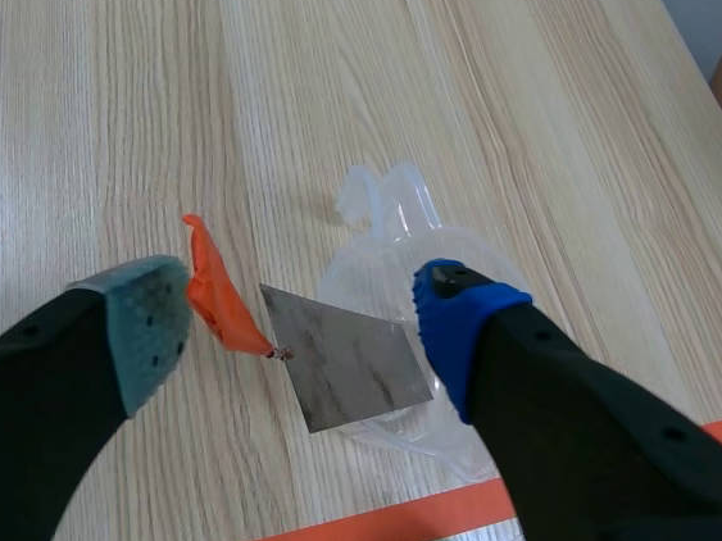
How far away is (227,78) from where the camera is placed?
1.045 feet

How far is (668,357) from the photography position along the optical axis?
0.317 meters

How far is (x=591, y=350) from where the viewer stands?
306mm

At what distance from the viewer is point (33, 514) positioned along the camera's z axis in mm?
86

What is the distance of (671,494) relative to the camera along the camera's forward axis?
61 millimetres

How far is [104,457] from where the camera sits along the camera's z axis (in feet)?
0.749

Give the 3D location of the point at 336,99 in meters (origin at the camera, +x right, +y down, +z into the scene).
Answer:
(-0.016, -0.114, 0.332)

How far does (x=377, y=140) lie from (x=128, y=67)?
16.2cm

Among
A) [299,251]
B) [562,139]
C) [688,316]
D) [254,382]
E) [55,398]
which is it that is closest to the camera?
[55,398]

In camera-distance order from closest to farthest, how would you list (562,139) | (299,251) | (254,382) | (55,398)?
(55,398), (254,382), (299,251), (562,139)

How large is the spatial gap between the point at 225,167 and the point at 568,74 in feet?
0.908

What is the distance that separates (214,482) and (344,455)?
0.063m

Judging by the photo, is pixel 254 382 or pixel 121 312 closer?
pixel 121 312

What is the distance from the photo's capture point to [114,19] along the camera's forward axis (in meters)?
0.316

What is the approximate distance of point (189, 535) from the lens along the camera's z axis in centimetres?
22.5

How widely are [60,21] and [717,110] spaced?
1.633ft

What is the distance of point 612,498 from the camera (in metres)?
0.071

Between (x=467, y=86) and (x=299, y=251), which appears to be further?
(x=467, y=86)

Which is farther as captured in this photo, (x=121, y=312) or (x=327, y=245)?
(x=327, y=245)

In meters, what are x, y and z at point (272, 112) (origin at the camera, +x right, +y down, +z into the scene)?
(-0.056, -0.101, 0.317)

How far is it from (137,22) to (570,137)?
30.9cm

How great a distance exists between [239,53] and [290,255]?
0.486 feet

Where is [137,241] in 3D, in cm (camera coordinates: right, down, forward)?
(-12.1, -1.6, 26.8)
